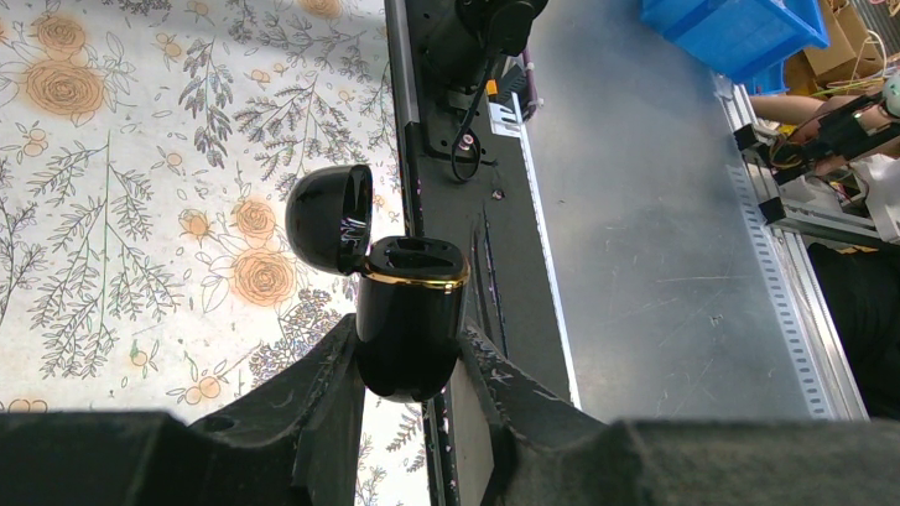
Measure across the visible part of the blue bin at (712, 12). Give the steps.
Real size ≈ 24.5 cm
Opposite edges: (643, 20), (822, 20)
Size in pixels = 822 - 643 = 179 px
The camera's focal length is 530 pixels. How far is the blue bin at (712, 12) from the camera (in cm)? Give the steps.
Depth = focal length × real size / size in pixels = 530 × 24.5 / 179 = 72.5 cm
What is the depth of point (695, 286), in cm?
56.0
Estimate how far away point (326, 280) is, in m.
0.370
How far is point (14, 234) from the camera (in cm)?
29.2
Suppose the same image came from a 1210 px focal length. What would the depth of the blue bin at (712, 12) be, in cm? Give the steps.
Depth = focal length × real size / size in pixels = 1210 × 24.5 / 179 = 165.6 cm
